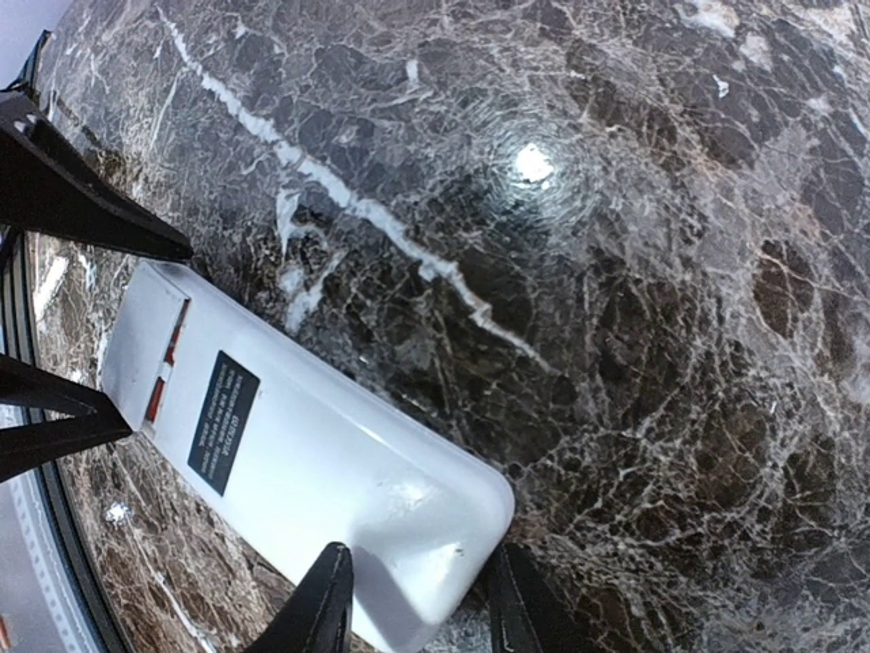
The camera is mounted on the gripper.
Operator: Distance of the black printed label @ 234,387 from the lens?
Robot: 0.112 m
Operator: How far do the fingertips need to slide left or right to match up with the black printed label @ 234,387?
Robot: Left by 0.049 m
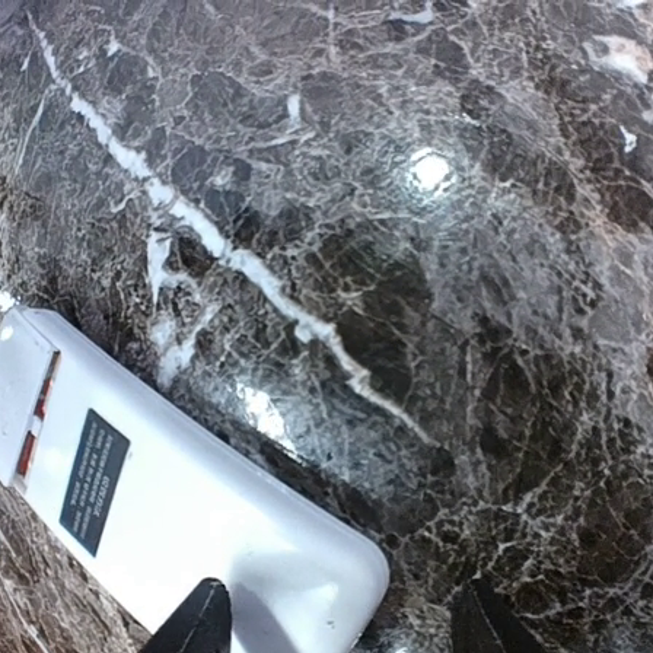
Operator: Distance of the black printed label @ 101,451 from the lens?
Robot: 0.112 m
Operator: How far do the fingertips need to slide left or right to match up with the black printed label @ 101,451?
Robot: Left by 0.060 m
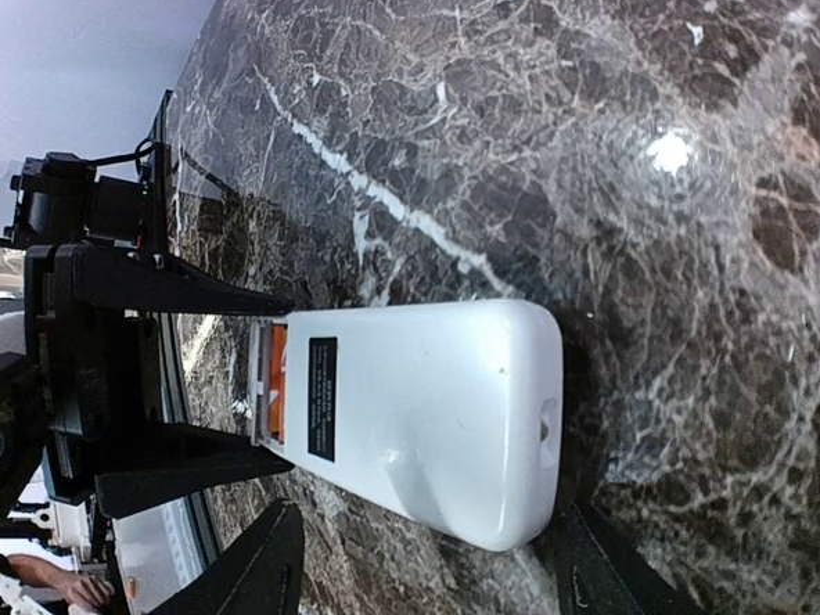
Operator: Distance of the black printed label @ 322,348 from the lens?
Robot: 0.140 m
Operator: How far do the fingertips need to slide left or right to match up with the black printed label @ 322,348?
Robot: Left by 0.033 m
